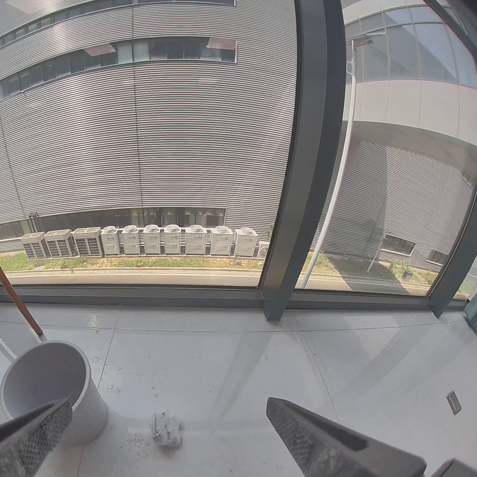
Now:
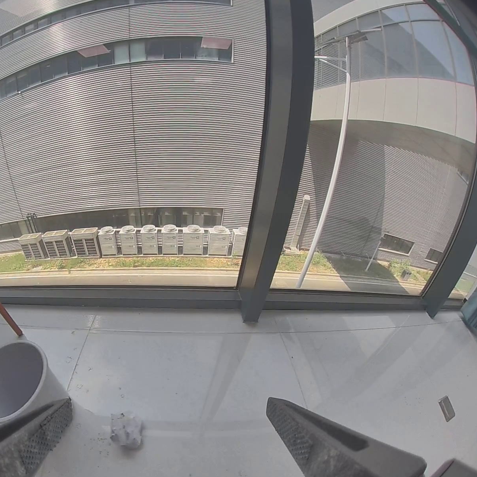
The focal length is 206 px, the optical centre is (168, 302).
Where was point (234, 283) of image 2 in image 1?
[255, 283]
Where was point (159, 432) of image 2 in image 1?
[196, 431]
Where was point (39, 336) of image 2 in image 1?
[60, 335]
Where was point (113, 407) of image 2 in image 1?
[148, 407]
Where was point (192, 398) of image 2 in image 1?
[225, 395]
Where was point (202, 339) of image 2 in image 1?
[229, 337]
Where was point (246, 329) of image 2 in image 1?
[270, 327]
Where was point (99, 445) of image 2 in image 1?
[136, 447]
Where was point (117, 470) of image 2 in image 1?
[158, 471]
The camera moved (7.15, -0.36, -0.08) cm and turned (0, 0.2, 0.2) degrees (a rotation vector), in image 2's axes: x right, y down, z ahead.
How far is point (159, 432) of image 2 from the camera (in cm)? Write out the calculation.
In image 1: (196, 431)
Lens distortion: too large to triangulate
Estimated depth ≈ 35.3 cm
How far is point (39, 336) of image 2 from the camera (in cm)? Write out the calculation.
In image 1: (60, 335)
Lens distortion: too large to triangulate
Estimated depth ≈ 54.0 cm
